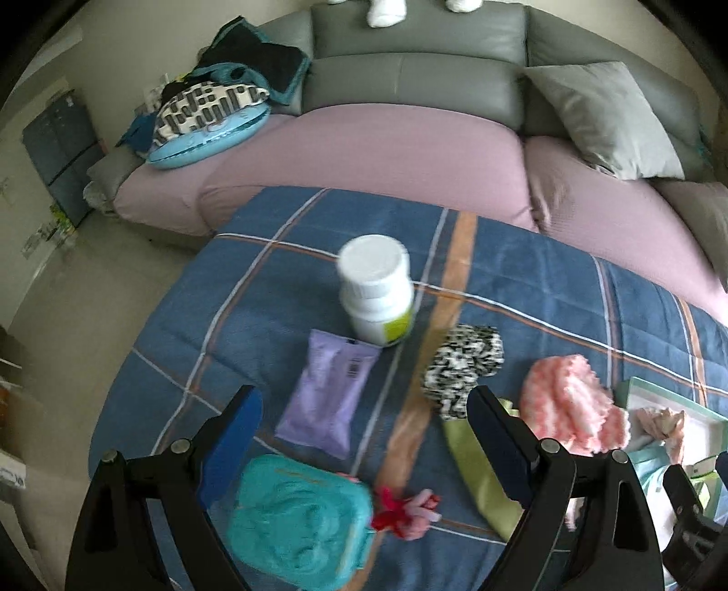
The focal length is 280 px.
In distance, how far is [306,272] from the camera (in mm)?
309

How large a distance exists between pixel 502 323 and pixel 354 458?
0.608ft

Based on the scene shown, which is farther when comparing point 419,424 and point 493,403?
point 419,424

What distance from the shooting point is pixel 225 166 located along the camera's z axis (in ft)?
1.941

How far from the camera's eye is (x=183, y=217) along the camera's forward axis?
0.670 meters

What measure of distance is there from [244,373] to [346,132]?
1.871 ft

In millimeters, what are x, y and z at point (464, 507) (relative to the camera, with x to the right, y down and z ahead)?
(81, 154, 172)

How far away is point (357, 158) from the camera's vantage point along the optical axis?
18.67 inches

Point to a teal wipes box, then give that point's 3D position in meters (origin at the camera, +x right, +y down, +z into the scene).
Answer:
(296, 518), at (-0.036, 0.111, 0.118)

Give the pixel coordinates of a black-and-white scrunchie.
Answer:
(464, 368)

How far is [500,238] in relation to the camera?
315 millimetres

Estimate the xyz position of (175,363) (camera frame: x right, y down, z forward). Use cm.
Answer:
(-21.4, 5.8, 26.5)

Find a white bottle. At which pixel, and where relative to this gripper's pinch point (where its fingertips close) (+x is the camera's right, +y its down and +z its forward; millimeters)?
[376,291], offset (9, -50, 61)

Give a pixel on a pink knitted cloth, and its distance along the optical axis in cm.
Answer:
(569, 404), 17.6 cm

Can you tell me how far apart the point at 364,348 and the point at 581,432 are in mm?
203

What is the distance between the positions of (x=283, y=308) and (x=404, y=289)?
0.457ft

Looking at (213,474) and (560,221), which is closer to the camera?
(213,474)

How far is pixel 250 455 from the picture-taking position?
210 mm

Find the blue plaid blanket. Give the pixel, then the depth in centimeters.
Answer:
(523,272), 28.1 centimeters

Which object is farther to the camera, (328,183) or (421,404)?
(328,183)

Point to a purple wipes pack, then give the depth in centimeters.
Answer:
(327, 396), 22.1 centimeters

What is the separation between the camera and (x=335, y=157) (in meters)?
0.488

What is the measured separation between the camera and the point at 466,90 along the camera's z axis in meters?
0.584
